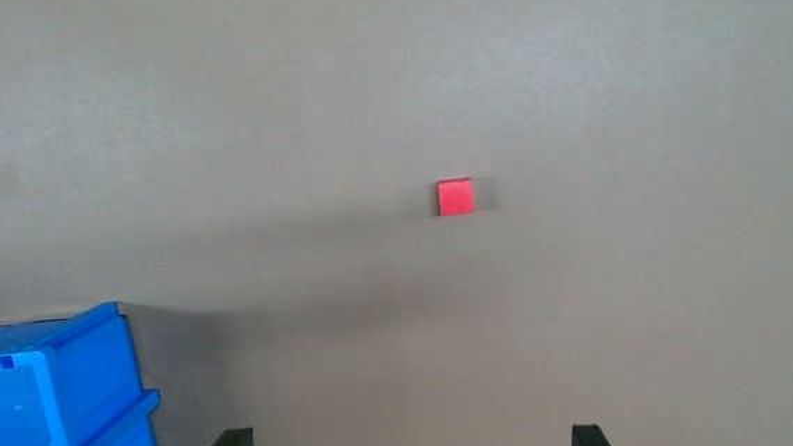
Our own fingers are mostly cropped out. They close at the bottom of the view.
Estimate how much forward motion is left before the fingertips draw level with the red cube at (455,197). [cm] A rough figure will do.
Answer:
Approximately 41 centimeters.
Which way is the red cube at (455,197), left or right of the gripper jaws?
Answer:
Right.
